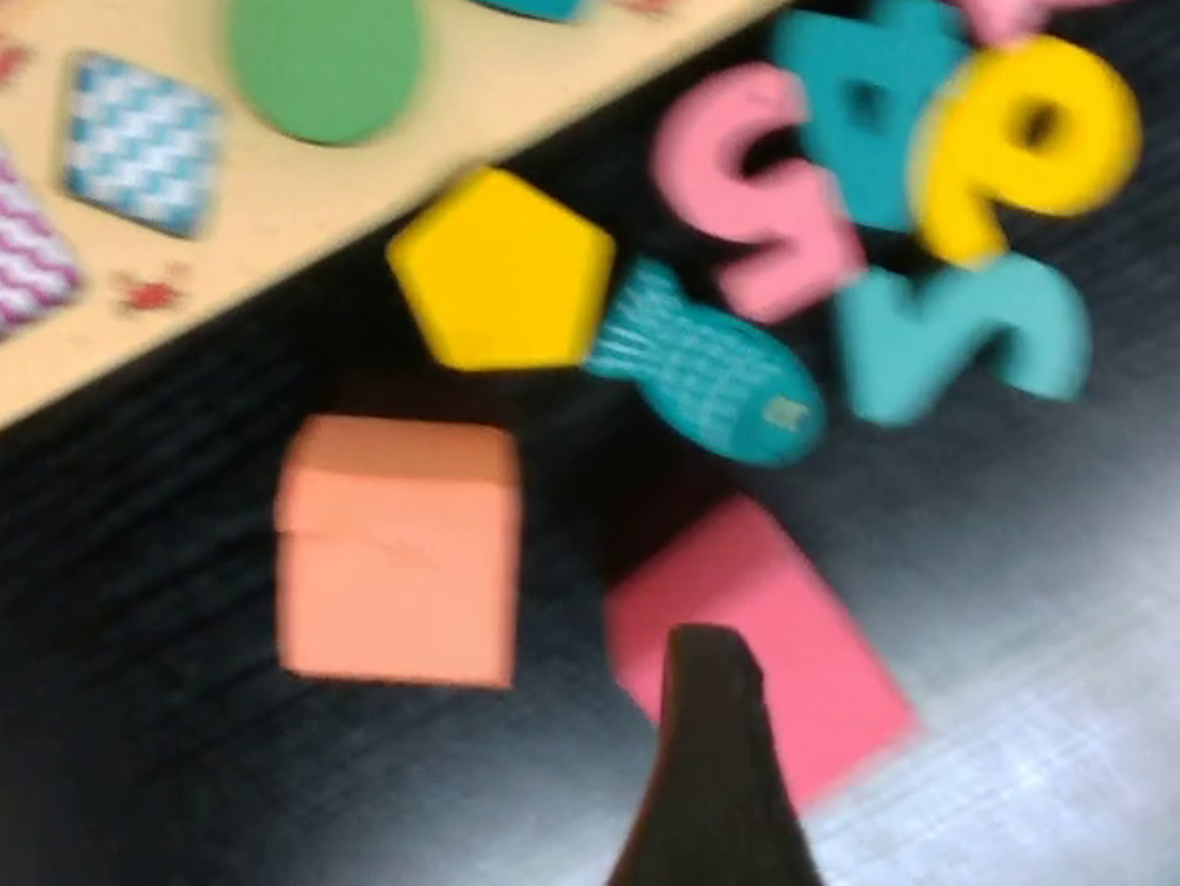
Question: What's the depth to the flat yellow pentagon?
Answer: Roughly 22.0 cm

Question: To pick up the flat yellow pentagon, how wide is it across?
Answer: Roughly 3.9 cm

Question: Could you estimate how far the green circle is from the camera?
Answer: Roughly 21.9 cm

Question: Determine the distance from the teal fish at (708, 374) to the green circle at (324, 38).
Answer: Roughly 9.0 cm

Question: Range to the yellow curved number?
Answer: Roughly 22.7 cm

